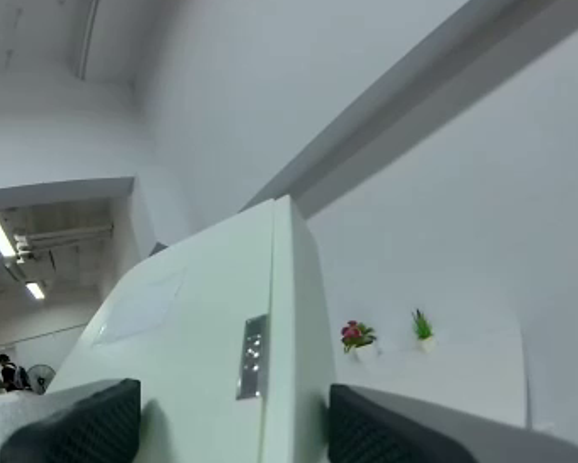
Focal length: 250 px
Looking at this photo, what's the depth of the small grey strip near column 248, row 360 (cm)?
I'd estimate 9cm.
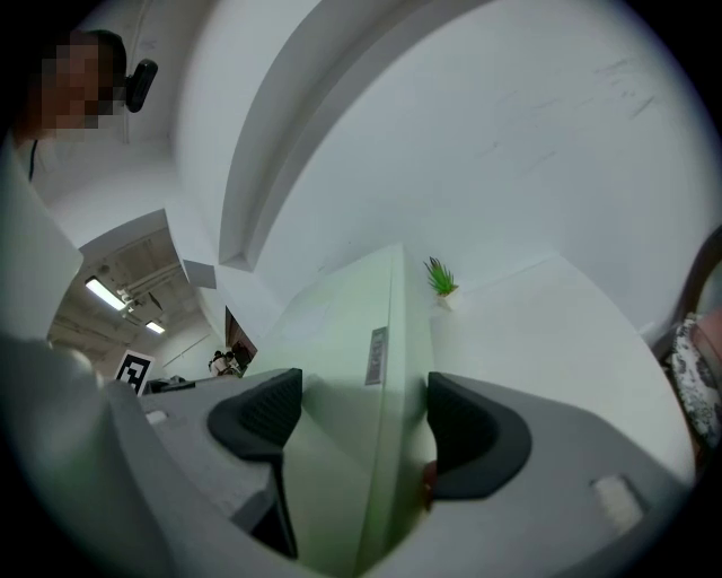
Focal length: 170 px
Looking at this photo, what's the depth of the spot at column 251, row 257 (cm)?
I'd estimate 94cm.
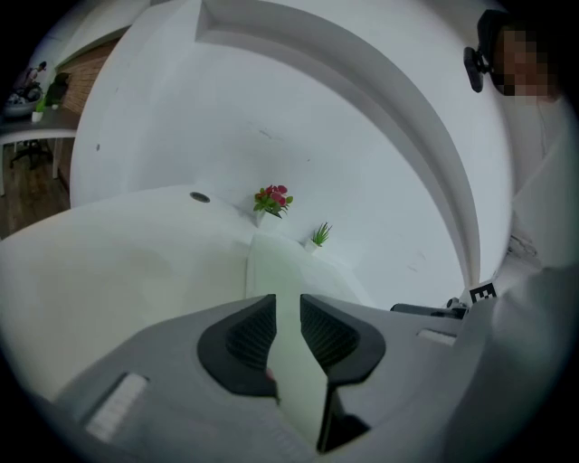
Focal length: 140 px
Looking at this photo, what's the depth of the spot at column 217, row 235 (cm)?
I'd estimate 31cm.
